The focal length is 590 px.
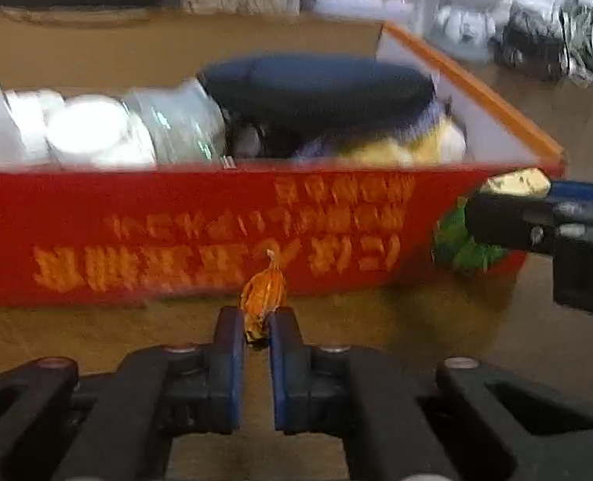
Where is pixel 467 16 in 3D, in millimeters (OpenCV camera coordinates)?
(211, -266, 651)

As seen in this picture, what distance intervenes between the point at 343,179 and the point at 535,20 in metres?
0.56

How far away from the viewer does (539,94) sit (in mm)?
584

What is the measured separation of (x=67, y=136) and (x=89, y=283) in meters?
0.08

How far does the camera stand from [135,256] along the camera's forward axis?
0.22 metres

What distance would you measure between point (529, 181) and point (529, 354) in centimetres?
8.5

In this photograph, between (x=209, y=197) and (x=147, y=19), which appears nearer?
(x=209, y=197)

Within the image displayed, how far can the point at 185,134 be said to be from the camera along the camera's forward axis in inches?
11.03

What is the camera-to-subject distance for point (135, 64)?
401 mm

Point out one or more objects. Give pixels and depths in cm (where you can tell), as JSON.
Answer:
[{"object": "red cardboard box", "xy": [106, 238], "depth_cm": 21.5}, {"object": "small orange wrapped candy", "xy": [263, 298]}, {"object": "block", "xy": [519, 183]}]

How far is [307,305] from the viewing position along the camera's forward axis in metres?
0.26

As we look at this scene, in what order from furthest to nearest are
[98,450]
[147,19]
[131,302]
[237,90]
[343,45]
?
1. [343,45]
2. [147,19]
3. [237,90]
4. [131,302]
5. [98,450]

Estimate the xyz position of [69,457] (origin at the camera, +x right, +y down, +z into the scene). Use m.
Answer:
(-0.028, 0.028, 0.067)

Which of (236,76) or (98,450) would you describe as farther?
(236,76)

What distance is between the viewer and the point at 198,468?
0.609 ft

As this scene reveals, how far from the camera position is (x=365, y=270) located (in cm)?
26.3

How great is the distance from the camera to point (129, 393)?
0.09 m
